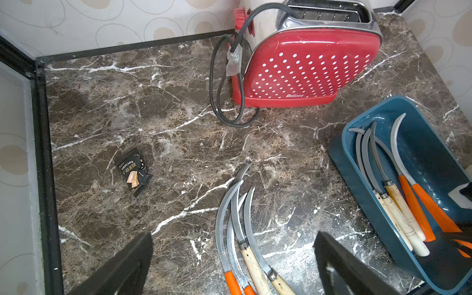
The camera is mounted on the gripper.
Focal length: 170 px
the wooden handle at pixel (256, 272) position wrt fingertips: right 4 cm, then down 25 cm, then forward 12 cm
remaining stroke from fingertips to the small black snack packet at pixel (131, 166): 22 cm
the small black snack packet at pixel (131, 166) L-R distance from jaws: left 20 cm
